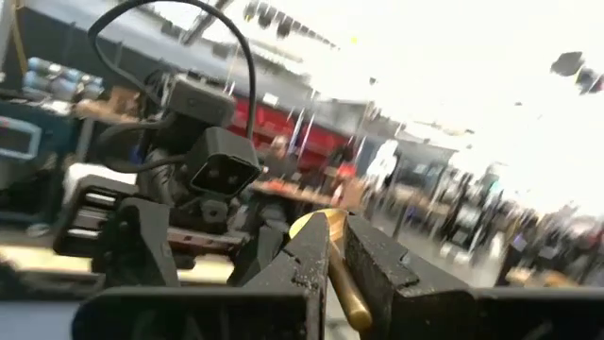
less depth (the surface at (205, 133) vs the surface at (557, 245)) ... the surface at (205, 133)
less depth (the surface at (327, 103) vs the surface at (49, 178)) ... the surface at (49, 178)
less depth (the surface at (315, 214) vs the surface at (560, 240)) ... the surface at (315, 214)
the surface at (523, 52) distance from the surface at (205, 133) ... 14 feet
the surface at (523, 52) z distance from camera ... 11 feet
